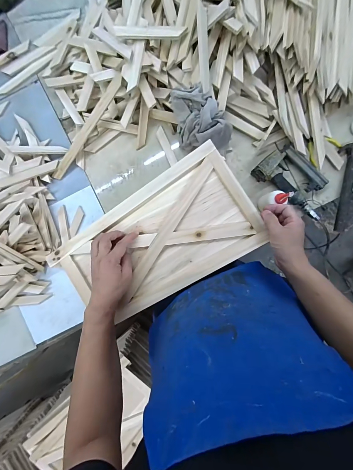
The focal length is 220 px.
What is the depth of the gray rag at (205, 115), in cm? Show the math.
Opposite edges: (197, 84), (197, 147)
Actual span ≈ 18.7 cm
Span in pixels = 147 − 84 = 63 px
Depth = focal length × actual span / span in pixels = 220 × 18.7 / 63 = 65.3 cm
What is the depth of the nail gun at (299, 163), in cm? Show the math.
Opposite edges: (276, 147), (319, 190)
Actual span ≈ 18.6 cm
Span in pixels = √((319 − 276)² + (190 − 147)²) = 61 px
Depth = focal length × actual span / span in pixels = 220 × 18.6 / 61 = 67.1 cm
